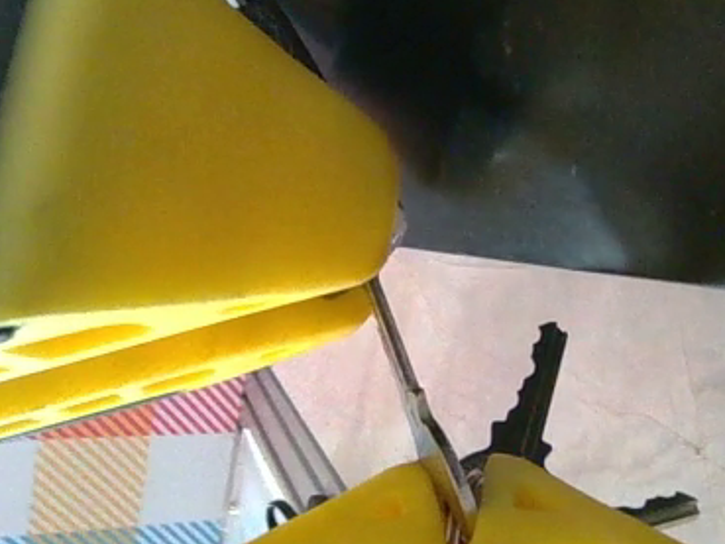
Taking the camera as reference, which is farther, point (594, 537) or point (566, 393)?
point (566, 393)

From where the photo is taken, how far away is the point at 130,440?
68.9 centimetres

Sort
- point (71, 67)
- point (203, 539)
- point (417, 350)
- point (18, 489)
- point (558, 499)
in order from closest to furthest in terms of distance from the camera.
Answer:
point (71, 67) < point (558, 499) < point (417, 350) < point (18, 489) < point (203, 539)

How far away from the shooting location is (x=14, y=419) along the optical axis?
10.2 cm

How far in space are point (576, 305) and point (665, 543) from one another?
0.22 meters

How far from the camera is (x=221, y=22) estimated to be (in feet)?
0.21

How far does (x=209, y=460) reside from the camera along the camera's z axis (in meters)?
0.72

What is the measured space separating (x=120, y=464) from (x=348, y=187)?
671mm

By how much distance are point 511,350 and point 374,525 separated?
10.03 inches

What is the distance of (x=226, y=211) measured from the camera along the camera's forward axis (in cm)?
6.3

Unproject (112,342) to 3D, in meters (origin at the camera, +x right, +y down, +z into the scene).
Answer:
(-0.022, 0.006, 0.073)

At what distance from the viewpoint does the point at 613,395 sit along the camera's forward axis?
0.26m

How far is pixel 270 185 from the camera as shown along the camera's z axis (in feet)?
0.22

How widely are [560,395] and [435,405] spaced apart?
0.10 meters

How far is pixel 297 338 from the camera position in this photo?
0.342 ft

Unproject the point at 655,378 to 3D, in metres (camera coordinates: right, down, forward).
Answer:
(0.096, 0.035, 0.246)

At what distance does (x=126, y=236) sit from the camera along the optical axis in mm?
57

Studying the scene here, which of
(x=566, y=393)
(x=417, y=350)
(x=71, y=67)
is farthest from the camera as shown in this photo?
(x=417, y=350)

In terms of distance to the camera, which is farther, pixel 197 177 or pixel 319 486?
pixel 319 486

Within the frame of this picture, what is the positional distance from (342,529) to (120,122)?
44 mm

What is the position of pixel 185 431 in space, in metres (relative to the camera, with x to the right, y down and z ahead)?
(-0.153, 0.138, 0.706)

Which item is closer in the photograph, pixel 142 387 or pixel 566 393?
pixel 142 387

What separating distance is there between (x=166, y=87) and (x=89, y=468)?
681 millimetres
